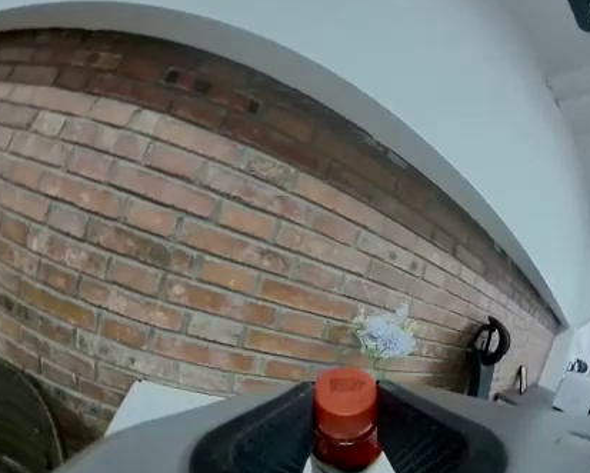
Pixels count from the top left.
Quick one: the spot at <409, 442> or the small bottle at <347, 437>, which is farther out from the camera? small bottle at <347, 437>
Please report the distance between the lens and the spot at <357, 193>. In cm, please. 51.0
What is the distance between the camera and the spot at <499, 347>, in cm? 44.5
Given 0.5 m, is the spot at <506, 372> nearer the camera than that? No.
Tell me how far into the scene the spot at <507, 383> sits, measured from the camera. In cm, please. 74.4
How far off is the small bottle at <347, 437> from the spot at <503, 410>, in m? 0.071
